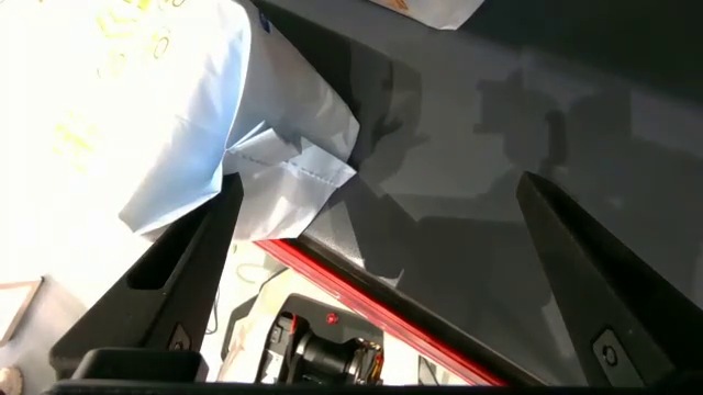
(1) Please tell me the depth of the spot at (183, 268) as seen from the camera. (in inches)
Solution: Roughly 3.3 in from the viewpoint.
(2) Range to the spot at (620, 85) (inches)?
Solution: I'd say 6.3 in.
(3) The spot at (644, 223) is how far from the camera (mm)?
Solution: 154 mm or so.
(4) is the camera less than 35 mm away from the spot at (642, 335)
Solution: no
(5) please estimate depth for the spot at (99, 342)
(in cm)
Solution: It's roughly 6.6 cm from the lens.
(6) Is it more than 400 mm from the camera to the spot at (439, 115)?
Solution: no
